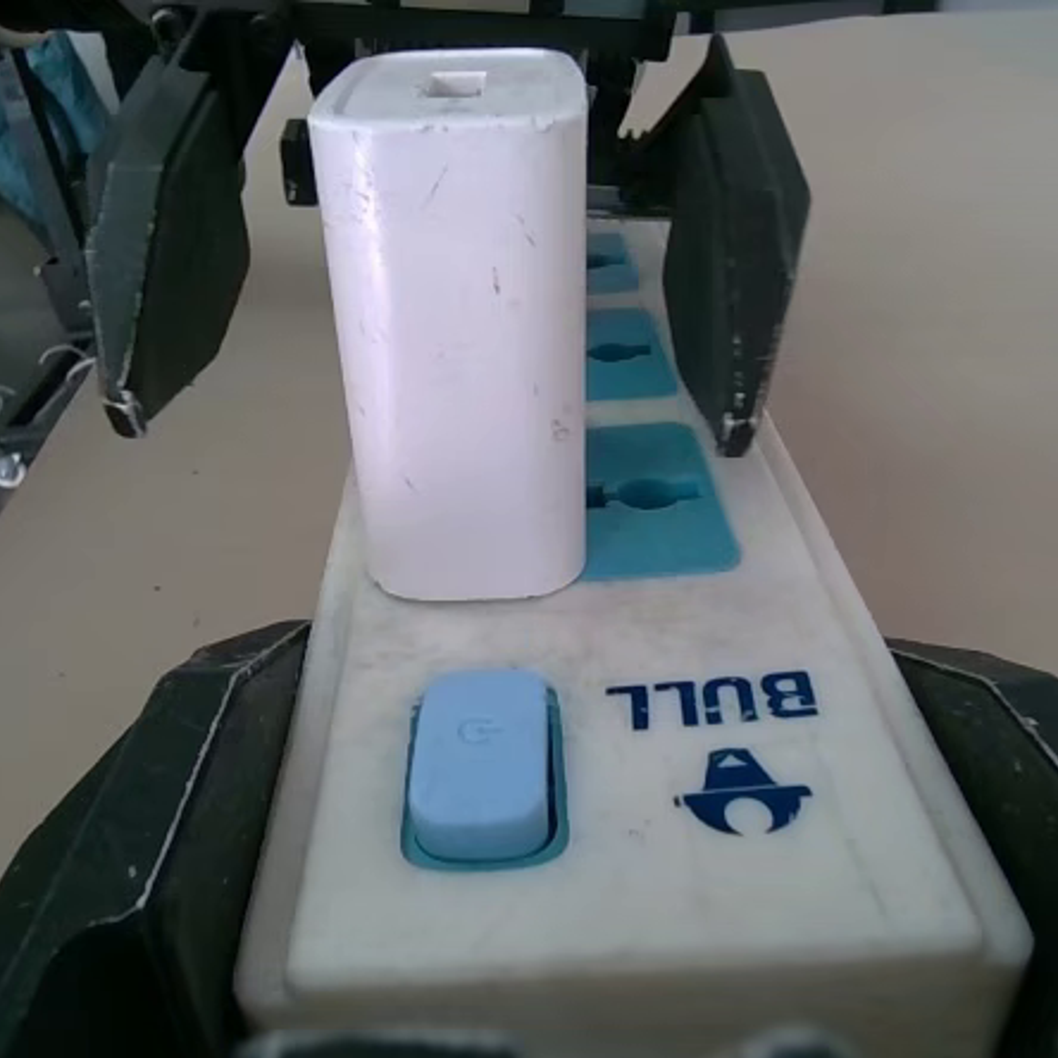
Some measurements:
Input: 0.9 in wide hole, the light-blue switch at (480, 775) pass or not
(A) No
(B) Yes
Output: (B) Yes
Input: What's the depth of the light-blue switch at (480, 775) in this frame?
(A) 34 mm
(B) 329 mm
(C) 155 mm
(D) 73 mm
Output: (D) 73 mm
